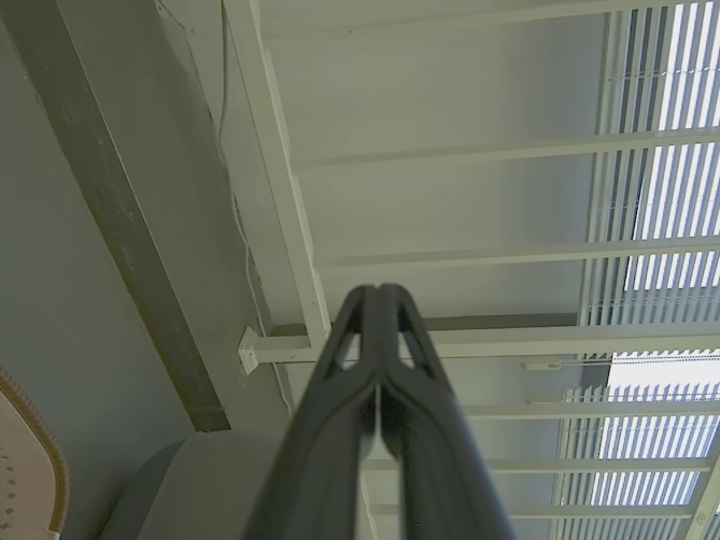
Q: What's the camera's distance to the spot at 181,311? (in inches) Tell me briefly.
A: About 32.2 in.
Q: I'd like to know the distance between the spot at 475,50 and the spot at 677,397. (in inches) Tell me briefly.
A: approx 31.4 in
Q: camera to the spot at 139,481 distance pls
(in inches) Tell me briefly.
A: Roughly 27.6 in.
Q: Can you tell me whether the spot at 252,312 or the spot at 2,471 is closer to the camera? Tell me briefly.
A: The spot at 2,471, I think.
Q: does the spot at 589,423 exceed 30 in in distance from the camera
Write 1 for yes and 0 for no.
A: 1
